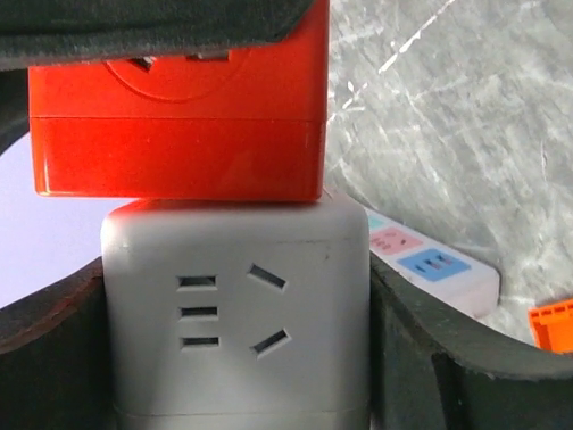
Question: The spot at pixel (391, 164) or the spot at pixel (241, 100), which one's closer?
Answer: It's the spot at pixel (241, 100).

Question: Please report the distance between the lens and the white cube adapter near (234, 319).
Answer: Roughly 99 mm from the viewpoint.

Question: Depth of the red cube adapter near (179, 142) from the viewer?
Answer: Around 94 mm.

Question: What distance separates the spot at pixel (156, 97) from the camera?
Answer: The spot at pixel (156, 97) sits about 92 mm away.

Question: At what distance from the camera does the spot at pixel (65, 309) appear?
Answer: Somewhere near 91 mm.

